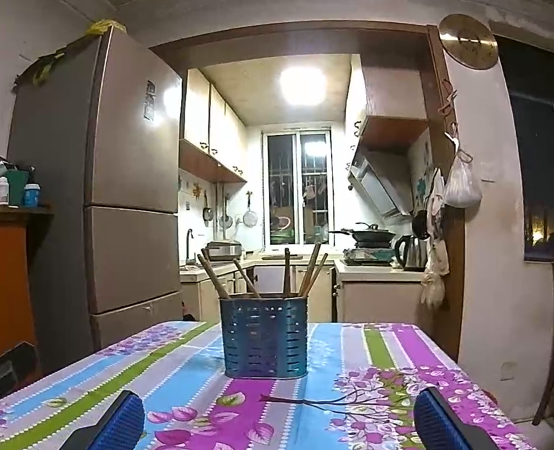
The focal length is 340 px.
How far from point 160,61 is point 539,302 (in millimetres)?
2135

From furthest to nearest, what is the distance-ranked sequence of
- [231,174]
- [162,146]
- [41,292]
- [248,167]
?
[248,167] > [231,174] > [162,146] > [41,292]

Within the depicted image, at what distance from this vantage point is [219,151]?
281.9 centimetres

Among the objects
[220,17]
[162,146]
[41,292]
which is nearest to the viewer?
[41,292]

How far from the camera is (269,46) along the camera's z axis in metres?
1.742

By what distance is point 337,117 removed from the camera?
3575 mm

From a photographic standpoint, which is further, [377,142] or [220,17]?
[377,142]

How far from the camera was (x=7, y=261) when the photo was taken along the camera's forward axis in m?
0.824

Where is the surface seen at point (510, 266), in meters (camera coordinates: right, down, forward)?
(1.132, 0.146, 1.356)

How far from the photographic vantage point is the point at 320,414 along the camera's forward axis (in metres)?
0.392

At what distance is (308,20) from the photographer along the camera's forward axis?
157.1cm

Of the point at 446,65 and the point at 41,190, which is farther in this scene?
the point at 446,65

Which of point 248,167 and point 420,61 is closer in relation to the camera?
point 420,61

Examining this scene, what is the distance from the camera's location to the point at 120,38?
1048mm

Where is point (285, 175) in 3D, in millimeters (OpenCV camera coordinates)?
(94, -575, 3881)

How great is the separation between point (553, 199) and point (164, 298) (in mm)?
2041

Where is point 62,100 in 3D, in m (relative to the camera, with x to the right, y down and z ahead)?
(-0.794, -0.518, 1.037)

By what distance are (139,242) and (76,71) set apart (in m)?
0.733

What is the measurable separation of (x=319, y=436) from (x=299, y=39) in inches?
72.72

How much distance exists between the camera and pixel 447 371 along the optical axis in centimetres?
49.8

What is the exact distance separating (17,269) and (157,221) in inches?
23.45

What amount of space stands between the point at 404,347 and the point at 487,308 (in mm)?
1017

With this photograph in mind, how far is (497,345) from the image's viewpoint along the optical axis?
4.389 ft
